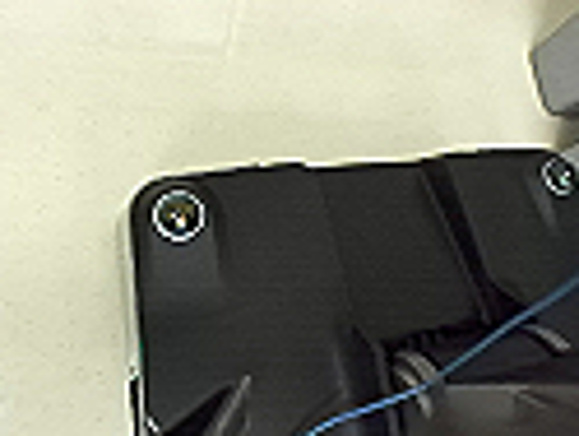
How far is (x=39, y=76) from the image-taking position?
0.75m

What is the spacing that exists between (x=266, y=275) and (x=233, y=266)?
0.04m

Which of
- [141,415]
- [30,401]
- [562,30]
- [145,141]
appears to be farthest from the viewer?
[562,30]

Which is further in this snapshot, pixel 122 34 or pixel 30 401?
pixel 122 34

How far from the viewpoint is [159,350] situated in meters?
0.42

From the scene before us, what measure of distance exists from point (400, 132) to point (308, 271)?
0.56 meters

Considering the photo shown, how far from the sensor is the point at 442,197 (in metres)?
0.58

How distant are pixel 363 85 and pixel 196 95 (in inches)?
14.30

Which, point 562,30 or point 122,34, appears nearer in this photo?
point 122,34

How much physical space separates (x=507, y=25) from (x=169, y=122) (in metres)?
0.91

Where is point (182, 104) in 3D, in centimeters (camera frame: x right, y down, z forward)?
(-20.0, -21.5, 80.2)

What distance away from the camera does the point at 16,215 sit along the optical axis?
0.69m

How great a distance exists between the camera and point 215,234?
18.32 inches

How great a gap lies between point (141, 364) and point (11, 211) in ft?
1.41

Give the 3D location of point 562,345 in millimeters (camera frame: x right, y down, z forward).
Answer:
(270, 126, 405)

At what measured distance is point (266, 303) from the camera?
17.73 inches

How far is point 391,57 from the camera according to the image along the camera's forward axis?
0.96 metres

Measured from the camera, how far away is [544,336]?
0.41 meters

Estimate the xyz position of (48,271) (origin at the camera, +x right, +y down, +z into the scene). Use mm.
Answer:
(-379, 84, 676)

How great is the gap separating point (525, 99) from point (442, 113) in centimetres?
26.1

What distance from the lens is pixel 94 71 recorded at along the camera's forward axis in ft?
2.54

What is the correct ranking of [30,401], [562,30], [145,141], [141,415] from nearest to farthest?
[141,415] < [30,401] < [145,141] < [562,30]
